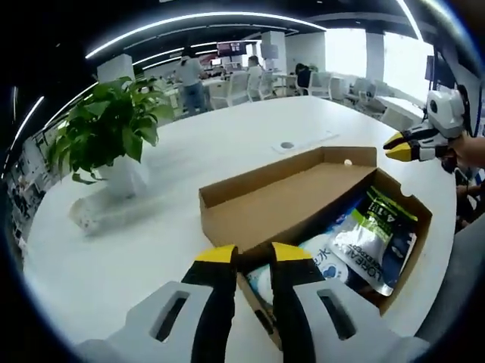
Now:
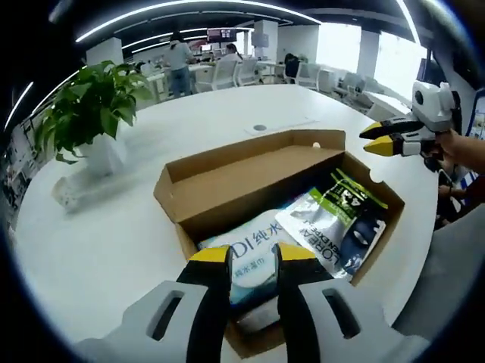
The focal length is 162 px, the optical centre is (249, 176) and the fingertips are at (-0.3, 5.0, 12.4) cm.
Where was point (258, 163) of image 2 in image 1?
[292, 185]
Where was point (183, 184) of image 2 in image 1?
[218, 210]
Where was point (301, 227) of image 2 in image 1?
[348, 249]
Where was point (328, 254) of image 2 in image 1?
[372, 272]
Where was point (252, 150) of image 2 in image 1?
[286, 171]
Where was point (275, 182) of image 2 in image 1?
[321, 207]
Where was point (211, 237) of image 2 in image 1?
[260, 267]
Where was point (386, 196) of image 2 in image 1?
[415, 208]
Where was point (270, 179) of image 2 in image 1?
[314, 204]
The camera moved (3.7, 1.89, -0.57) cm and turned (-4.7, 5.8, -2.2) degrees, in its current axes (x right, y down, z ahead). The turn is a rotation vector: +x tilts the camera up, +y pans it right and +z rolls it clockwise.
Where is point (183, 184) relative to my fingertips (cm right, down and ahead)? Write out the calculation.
Match in image 1: (218, 210)
Lens distortion: too large to triangulate
Estimated depth ~ 26.8 cm
Right of the camera ~ -11.7 cm
Down from the camera ~ 1.5 cm
From the fingertips = (right, down, depth) - fingertips = (-11.7, 1.5, 26.8) - (-0.3, 5.0, 12.4) = (-11.4, -3.5, 14.4) cm
Between the fingers? no
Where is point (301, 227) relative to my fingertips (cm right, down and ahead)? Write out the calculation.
Match in image 1: (348, 249)
Lens distortion: too large to triangulate
Estimated depth ~ 17.3 cm
Right of the camera ~ 6.1 cm
Down from the camera ~ 5.9 cm
From the fingertips = (right, down, depth) - fingertips = (6.1, 5.9, 17.3) - (-0.3, 5.0, 12.4) = (6.4, 0.9, 4.9) cm
Between the fingers? no
